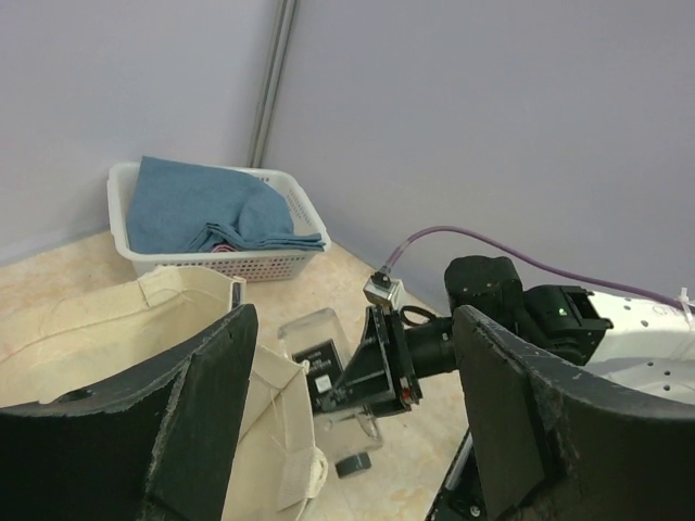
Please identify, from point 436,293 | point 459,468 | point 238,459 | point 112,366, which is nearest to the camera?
point 238,459

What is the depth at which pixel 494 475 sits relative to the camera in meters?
0.106

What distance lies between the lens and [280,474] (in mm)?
307

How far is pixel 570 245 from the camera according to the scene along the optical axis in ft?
2.467

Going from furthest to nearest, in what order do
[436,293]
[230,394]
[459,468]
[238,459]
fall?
[436,293] > [459,468] > [238,459] > [230,394]

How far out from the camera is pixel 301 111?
0.935m

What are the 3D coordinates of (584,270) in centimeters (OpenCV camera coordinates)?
(41.6, 1.7, 75.6)

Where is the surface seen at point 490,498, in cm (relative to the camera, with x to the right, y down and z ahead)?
(3.6, 6.2, 11.0)

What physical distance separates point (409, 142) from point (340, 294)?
1.077ft

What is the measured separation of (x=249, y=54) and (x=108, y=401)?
35.95 inches

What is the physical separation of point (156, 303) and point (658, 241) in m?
0.737

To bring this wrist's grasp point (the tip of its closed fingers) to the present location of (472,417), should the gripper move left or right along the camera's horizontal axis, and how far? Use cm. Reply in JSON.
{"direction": "right", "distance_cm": 3.5}

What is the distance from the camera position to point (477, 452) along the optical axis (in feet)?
0.399

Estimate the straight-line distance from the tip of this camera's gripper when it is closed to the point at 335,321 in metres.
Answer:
0.349

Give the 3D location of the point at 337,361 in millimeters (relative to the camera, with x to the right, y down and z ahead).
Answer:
(-17, 109, 461)

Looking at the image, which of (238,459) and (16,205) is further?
(16,205)

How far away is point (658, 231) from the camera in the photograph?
0.671 metres

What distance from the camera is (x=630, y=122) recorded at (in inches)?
24.92

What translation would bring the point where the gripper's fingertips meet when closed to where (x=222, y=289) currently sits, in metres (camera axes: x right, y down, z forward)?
(-0.130, 0.008, 0.268)

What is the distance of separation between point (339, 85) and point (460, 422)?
0.679 metres

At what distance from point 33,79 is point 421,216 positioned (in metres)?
0.674

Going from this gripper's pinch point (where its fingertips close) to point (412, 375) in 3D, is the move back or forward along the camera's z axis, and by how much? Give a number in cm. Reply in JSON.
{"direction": "forward", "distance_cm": 28.0}

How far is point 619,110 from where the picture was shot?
2.082ft

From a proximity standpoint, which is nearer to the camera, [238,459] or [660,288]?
[238,459]

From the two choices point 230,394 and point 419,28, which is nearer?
point 230,394

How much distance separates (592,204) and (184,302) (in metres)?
0.651

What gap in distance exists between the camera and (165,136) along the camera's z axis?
798mm
